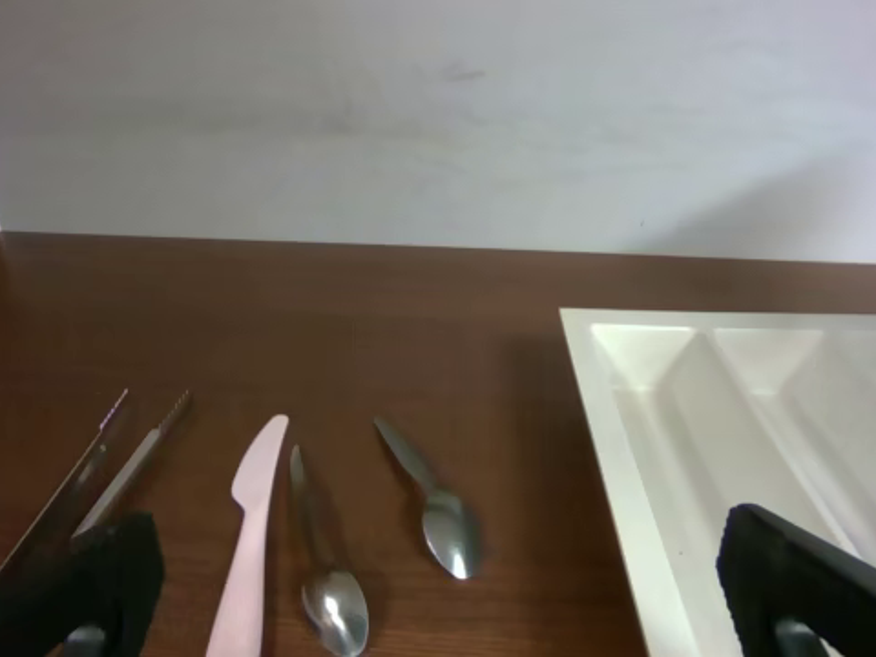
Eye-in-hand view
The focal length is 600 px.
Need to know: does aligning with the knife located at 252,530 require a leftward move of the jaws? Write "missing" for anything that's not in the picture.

Yep.

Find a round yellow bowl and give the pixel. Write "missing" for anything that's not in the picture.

missing

